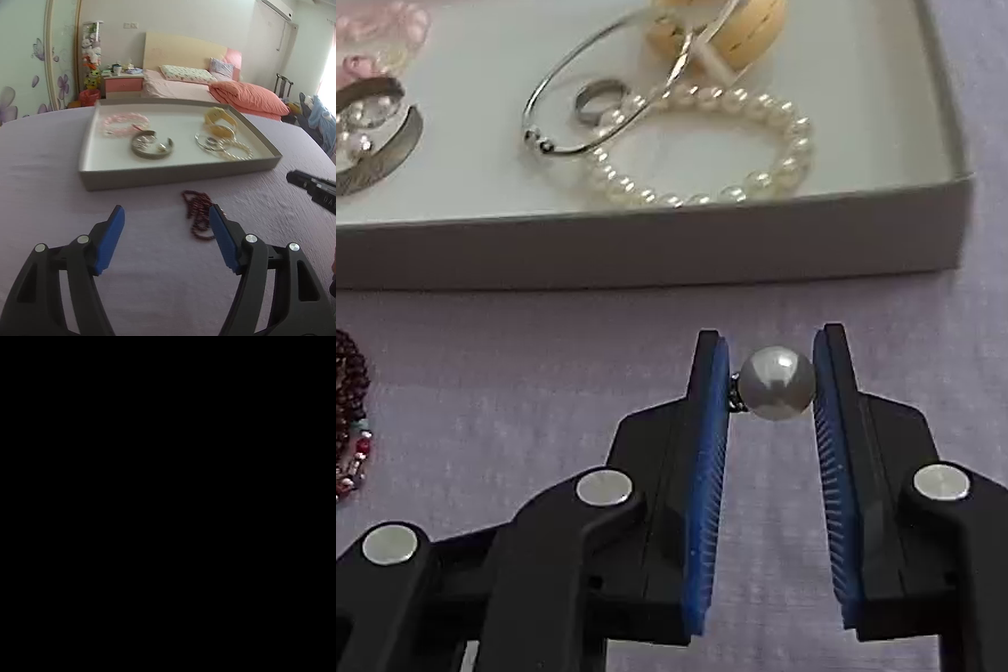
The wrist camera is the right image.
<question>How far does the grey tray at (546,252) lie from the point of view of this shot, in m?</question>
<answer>0.189 m</answer>
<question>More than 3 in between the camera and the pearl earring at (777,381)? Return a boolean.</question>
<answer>true</answer>
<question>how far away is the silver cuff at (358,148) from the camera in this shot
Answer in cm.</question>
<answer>25.6 cm</answer>
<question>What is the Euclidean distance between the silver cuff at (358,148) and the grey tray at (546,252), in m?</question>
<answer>0.124 m</answer>
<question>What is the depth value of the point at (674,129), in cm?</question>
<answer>23.1 cm</answer>
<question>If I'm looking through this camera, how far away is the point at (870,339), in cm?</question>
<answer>17.7 cm</answer>
